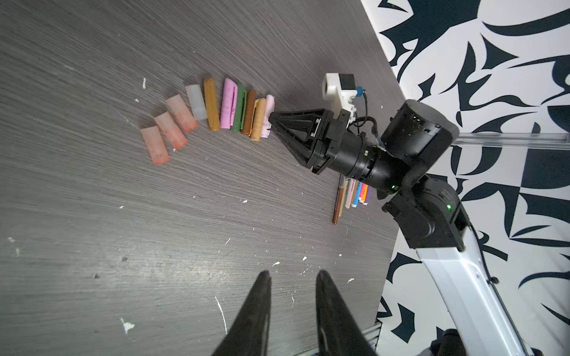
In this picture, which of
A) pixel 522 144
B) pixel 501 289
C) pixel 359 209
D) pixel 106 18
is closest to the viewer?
pixel 106 18

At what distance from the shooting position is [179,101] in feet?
0.698

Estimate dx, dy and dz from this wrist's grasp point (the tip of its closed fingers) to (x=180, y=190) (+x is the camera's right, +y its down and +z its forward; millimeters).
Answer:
(-131, -29, 140)

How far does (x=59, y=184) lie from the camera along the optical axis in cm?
17.2

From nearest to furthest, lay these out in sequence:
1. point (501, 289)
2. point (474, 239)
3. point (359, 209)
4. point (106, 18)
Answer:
point (106, 18) → point (474, 239) → point (359, 209) → point (501, 289)

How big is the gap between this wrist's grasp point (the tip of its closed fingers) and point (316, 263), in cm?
37.1

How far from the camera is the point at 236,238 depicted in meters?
0.294

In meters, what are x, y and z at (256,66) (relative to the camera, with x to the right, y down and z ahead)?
(-0.048, -0.140, 0.282)

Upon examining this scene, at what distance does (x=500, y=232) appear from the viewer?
24.79 inches

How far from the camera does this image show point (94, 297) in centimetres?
19.7

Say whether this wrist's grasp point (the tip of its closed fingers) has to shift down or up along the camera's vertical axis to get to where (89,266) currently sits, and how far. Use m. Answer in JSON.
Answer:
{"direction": "down", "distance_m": 0.036}

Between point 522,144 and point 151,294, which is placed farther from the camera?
point 522,144

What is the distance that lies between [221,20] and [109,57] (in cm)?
12.8

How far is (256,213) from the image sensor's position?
0.313 metres

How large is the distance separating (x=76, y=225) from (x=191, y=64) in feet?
0.613

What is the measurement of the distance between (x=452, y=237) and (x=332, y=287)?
223 millimetres

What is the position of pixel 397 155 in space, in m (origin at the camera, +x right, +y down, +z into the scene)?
(0.135, -0.019, 0.251)

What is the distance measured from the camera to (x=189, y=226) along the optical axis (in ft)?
0.813

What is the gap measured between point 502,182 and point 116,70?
1.003 m

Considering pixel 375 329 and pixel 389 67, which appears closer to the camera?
pixel 389 67

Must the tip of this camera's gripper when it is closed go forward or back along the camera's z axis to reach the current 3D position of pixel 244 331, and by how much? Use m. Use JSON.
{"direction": "back", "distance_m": 0.034}

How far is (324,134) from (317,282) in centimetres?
18.8

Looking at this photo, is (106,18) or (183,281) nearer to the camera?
(106,18)

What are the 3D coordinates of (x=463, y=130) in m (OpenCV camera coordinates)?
(0.652, -0.142, 0.747)

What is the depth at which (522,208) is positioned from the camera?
0.615 metres

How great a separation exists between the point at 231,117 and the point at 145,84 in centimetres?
9.2

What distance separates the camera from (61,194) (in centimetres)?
17.3
